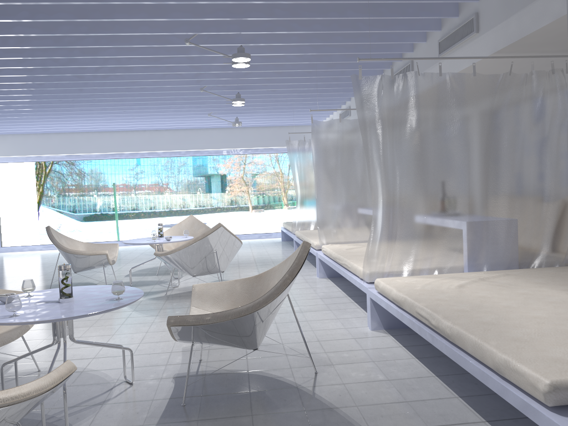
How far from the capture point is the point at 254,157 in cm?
1246

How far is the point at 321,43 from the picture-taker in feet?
15.7

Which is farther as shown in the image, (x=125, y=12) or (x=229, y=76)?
(x=229, y=76)

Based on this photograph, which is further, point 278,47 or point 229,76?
point 229,76

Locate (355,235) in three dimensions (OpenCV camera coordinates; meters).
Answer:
(0.85, 0.27, 5.90)

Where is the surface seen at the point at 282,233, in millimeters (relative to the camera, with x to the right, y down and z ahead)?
(-40, 430, 10163)

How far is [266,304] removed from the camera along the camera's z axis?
240 cm

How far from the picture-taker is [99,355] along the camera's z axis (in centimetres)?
328

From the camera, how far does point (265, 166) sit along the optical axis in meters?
12.5

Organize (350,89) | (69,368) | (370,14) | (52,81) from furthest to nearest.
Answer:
1. (350,89)
2. (52,81)
3. (370,14)
4. (69,368)

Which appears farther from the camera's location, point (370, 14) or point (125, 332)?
point (370, 14)

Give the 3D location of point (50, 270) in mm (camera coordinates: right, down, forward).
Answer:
(-3488, 867, 7357)

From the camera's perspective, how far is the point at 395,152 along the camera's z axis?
143 inches

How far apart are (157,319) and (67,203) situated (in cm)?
898

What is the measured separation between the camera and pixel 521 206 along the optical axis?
146 inches

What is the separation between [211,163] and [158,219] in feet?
6.30

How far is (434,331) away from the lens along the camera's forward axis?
2.50 metres

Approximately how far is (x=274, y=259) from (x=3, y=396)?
6178 millimetres

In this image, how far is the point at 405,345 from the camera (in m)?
3.21

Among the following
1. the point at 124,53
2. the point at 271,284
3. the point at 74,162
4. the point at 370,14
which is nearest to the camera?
the point at 271,284

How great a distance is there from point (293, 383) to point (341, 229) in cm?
332

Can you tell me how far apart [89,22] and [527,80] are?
11.8ft

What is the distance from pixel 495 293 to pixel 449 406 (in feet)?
2.73
